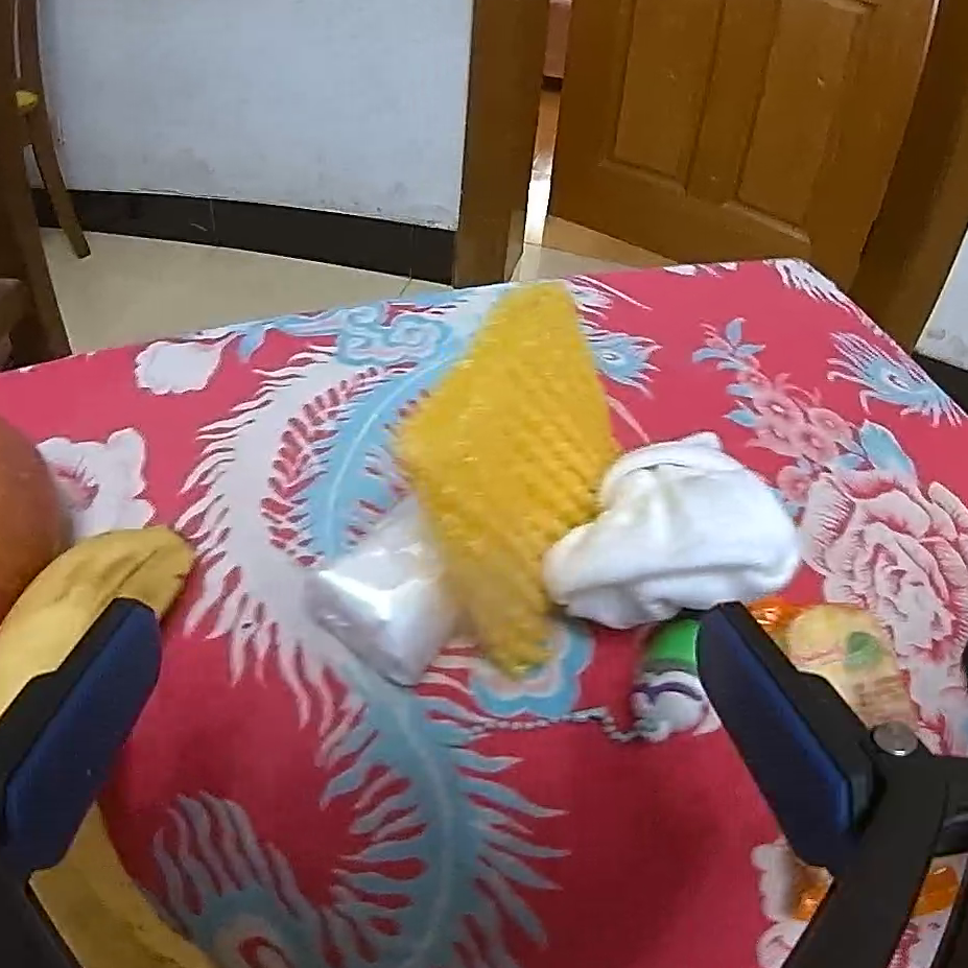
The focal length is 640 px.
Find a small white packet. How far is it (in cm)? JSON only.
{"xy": [380, 594], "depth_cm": 14.8}
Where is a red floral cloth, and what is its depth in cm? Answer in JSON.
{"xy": [473, 840], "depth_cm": 12.8}
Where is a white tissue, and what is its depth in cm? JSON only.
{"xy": [688, 533], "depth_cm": 14.1}
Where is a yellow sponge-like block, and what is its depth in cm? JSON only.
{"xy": [508, 452], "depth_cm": 15.0}
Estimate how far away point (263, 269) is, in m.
1.37
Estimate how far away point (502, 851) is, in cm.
12.6
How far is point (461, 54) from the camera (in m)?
1.00
